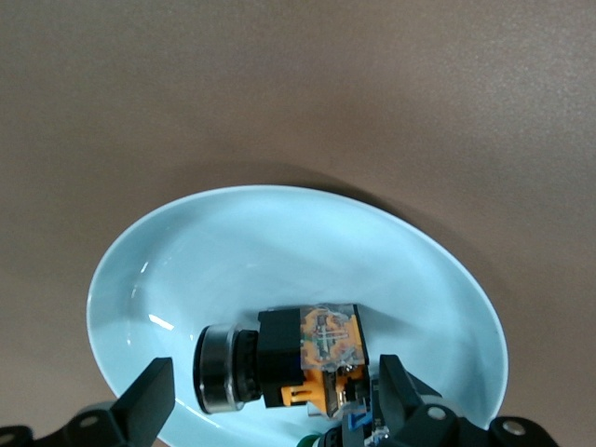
The answer for where the light blue plate @ <279, 242> is vertically in the image relative to the orange switch @ <307, 359> is up.
The correct sideways move for the gripper to avoid the orange switch @ <307, 359> is to the left.
